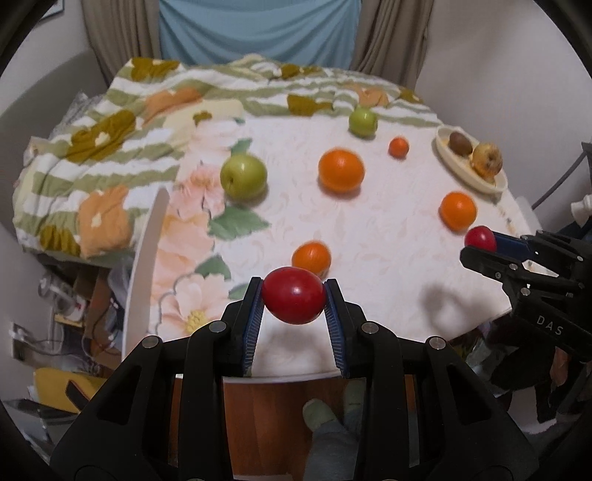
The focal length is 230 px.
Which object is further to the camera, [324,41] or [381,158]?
[324,41]

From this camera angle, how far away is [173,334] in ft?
0.570

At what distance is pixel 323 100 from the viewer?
80.7 cm

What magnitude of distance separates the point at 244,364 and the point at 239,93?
3.065ft

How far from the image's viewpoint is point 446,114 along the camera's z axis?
38.29 inches

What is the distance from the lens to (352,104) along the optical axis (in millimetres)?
748

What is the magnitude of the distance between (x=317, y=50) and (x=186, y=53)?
2.930ft

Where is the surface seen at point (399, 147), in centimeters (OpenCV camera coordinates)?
(17.2, -13.0, 33.0)

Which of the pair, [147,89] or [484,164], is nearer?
[484,164]

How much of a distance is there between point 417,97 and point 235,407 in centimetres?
175.8

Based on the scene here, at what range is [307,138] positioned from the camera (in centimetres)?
35.2

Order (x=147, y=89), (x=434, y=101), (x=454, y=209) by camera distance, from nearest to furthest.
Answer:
(x=454, y=209) < (x=147, y=89) < (x=434, y=101)

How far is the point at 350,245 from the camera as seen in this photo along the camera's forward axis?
246mm

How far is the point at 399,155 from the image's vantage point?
0.339m

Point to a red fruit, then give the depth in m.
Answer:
(293, 300), 0.099 m

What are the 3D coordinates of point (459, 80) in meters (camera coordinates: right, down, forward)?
(0.888, -0.784, 0.785)

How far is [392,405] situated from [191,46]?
5.687 feet

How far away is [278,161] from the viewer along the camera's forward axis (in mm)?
314
